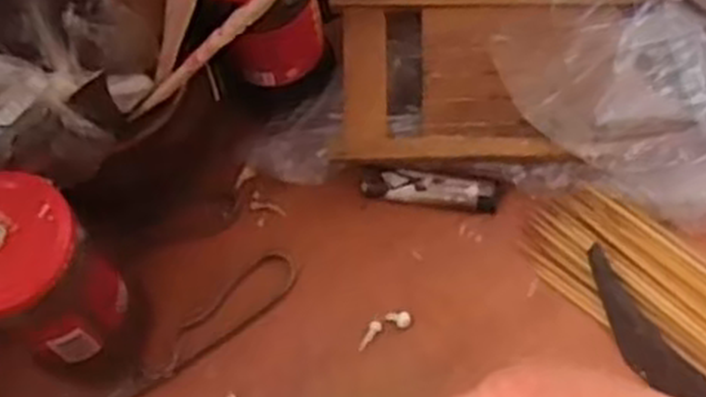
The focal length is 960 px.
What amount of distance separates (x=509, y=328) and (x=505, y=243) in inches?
2.01

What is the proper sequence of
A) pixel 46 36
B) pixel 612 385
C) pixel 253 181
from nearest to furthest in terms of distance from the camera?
pixel 612 385 → pixel 46 36 → pixel 253 181

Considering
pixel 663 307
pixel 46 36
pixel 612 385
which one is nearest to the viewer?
pixel 612 385

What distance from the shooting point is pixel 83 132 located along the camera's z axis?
441mm

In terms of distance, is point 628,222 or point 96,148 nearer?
point 96,148

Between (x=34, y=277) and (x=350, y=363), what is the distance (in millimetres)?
172

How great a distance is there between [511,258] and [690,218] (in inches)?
3.91

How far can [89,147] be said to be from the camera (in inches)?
17.77

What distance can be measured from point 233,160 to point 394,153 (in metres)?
0.099

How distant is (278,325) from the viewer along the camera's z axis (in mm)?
523

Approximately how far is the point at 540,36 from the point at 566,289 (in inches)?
5.49

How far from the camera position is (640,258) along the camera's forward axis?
51.0 centimetres

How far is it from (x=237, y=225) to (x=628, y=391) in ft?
1.025

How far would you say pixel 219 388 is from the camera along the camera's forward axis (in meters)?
0.514

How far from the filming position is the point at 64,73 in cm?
44.2

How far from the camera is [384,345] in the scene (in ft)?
1.671

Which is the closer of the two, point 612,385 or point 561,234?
point 612,385

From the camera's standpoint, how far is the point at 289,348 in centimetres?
51.6

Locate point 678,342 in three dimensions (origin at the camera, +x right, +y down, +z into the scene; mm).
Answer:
(169, 75, 490)

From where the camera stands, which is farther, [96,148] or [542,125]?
[542,125]

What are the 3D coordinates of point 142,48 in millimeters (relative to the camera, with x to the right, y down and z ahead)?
(-99, -71, 453)

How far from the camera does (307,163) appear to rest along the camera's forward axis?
0.554 meters

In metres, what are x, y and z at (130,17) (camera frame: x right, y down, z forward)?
(-0.102, -0.084, 0.445)
